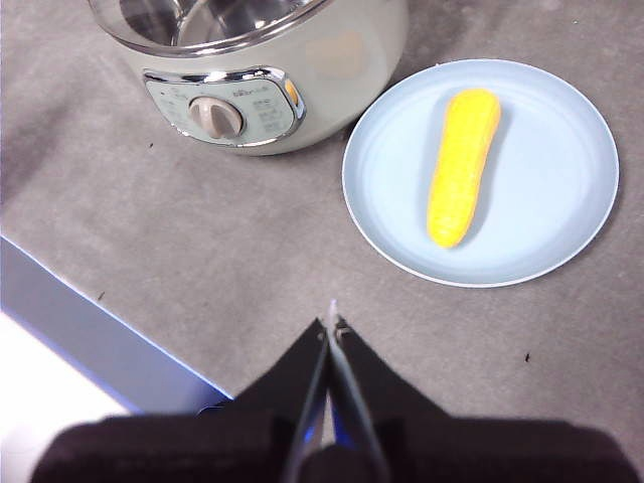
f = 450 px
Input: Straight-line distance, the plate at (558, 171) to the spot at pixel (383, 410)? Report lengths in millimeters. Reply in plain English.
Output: My estimate is 330 mm.
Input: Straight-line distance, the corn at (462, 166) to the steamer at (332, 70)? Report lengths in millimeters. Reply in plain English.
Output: My estimate is 119 mm.
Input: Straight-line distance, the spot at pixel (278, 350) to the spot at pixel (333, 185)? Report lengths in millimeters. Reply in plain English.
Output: My estimate is 148 mm.
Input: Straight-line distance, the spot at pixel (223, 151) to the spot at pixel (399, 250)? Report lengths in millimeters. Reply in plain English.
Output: My estimate is 203 mm.
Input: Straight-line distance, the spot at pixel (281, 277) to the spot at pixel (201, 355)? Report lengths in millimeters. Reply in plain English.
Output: My estimate is 87 mm.
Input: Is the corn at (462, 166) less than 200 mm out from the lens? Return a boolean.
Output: False
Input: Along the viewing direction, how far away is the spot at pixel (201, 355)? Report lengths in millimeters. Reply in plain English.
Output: I'd estimate 357 mm.
